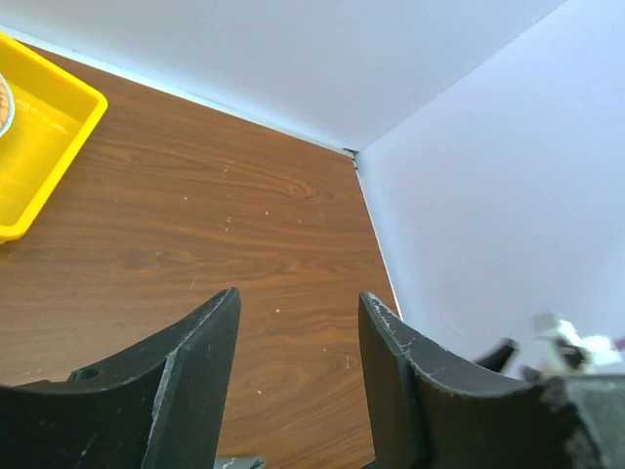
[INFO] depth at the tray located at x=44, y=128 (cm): 50.9
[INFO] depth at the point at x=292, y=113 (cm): 87.8
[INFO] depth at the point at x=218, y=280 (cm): 60.6
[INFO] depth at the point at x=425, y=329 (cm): 92.6
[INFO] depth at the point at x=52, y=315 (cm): 43.3
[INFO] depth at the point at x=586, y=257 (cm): 70.7
